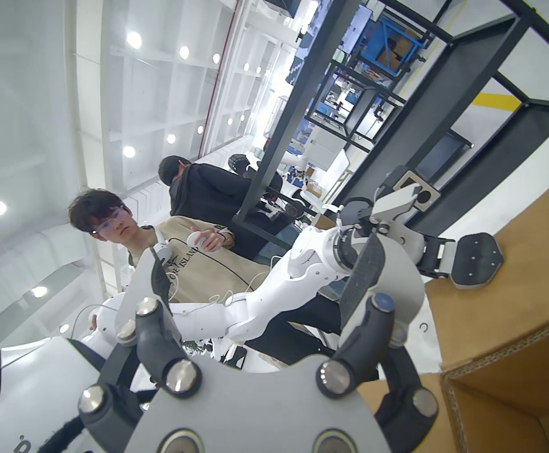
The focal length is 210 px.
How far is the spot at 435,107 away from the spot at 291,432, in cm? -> 67.3 cm
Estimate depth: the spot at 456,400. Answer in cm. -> 14.8 cm
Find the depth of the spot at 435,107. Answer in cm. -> 45.6 cm
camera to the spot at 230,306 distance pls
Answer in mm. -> 507 mm
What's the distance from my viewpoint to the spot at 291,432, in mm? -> 49 mm
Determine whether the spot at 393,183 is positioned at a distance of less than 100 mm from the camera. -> Nope
